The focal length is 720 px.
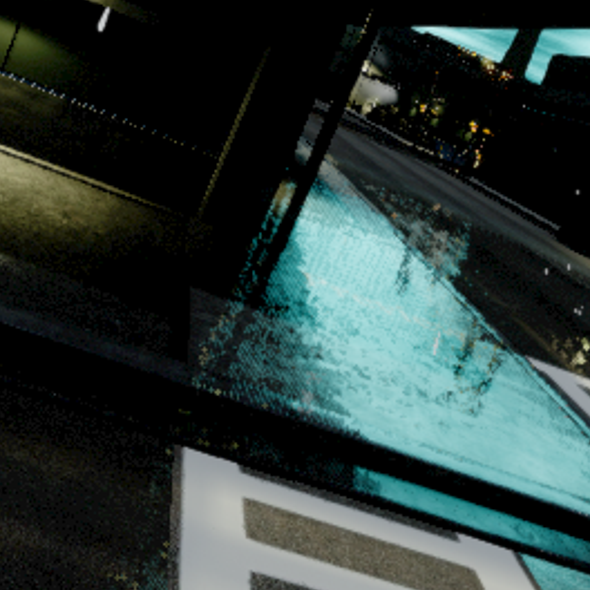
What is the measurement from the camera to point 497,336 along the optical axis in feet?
38.3

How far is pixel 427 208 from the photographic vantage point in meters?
26.4

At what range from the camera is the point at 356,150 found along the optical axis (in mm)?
38267

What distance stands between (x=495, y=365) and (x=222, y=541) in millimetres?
6173

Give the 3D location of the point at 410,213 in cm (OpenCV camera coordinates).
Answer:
(371, -279, 2327)

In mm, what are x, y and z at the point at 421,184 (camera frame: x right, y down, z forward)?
(6183, -5616, 34969)

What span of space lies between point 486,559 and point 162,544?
277 cm

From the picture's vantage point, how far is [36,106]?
10.1 metres

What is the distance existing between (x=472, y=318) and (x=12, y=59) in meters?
8.34

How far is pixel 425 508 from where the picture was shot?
20.8 ft

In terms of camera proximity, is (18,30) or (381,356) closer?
(381,356)

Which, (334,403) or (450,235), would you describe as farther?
(450,235)

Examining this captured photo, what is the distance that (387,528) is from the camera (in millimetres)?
5963

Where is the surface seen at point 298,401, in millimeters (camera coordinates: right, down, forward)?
(20, 847, 6552)

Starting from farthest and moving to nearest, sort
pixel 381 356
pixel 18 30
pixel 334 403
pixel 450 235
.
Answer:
1. pixel 450 235
2. pixel 18 30
3. pixel 381 356
4. pixel 334 403

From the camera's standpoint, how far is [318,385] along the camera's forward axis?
7105 millimetres

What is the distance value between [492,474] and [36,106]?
25.5 ft

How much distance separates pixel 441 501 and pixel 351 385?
4.55ft

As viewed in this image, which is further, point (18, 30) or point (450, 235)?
point (450, 235)

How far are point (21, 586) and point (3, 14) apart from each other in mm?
8463

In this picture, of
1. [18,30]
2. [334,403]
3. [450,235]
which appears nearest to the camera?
[334,403]

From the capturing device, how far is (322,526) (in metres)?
5.61

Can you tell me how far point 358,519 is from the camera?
589cm
